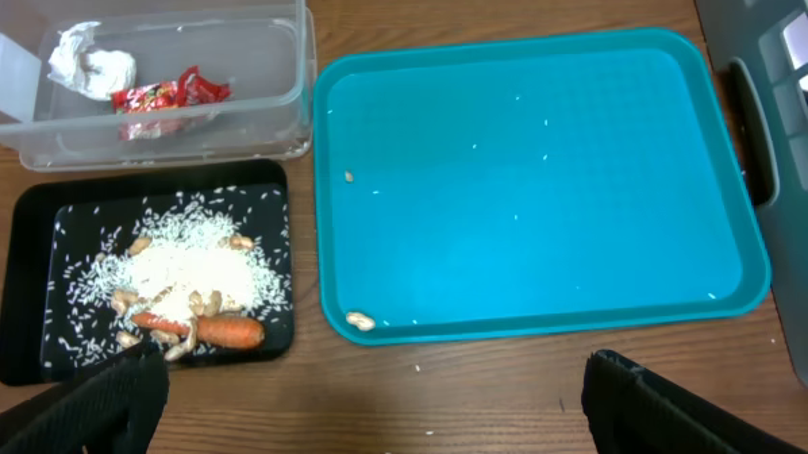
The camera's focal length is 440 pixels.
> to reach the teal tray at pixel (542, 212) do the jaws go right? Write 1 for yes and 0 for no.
1
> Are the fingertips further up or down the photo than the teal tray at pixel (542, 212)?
In the photo, the fingertips appear further down.
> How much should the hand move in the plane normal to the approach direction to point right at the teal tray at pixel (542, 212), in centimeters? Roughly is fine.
It's 16 centimeters right and 12 centimeters down in the gripper's frame.
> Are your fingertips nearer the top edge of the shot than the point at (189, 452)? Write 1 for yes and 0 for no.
1.
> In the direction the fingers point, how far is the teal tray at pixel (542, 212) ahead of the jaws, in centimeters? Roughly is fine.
Roughly 32 centimeters ahead of the tips.
